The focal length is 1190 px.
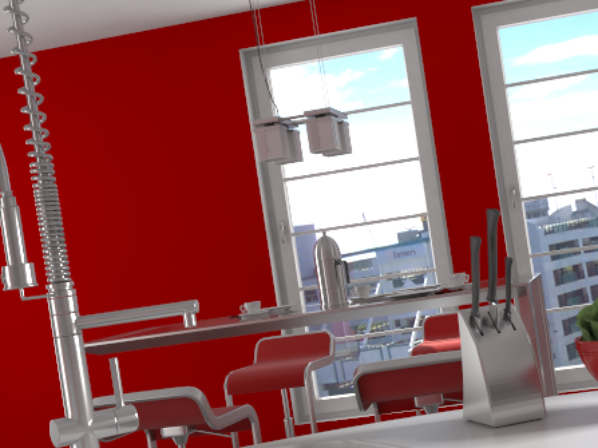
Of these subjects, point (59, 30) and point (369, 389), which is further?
point (59, 30)

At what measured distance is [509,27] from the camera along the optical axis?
251 inches

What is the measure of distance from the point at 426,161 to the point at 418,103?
0.32 meters

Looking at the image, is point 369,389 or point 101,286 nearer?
point 369,389

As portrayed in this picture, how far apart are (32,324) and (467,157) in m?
2.68

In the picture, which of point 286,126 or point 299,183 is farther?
point 299,183

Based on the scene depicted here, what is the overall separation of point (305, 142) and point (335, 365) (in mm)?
1262

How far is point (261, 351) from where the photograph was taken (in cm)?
564

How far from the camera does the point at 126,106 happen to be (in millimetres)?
6810

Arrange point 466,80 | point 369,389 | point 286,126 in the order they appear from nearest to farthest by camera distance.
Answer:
point 369,389 → point 286,126 → point 466,80

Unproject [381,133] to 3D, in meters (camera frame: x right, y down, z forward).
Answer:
(0.46, -0.50, 6.57)

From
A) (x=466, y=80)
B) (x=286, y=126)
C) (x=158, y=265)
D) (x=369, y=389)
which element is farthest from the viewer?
(x=158, y=265)

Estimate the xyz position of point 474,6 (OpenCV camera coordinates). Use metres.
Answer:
(0.93, -1.16, 6.31)

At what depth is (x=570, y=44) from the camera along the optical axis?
6303 mm

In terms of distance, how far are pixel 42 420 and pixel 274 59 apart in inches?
97.3

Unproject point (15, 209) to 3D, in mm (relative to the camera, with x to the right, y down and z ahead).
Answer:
(-383, -19, 1647)

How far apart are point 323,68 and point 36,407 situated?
255 centimetres

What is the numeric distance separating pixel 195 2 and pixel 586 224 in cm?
237

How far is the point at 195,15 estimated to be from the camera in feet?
21.6

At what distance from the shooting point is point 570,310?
6.30 meters

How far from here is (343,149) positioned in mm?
4578

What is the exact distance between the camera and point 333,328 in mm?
6635

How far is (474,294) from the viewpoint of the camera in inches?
70.7
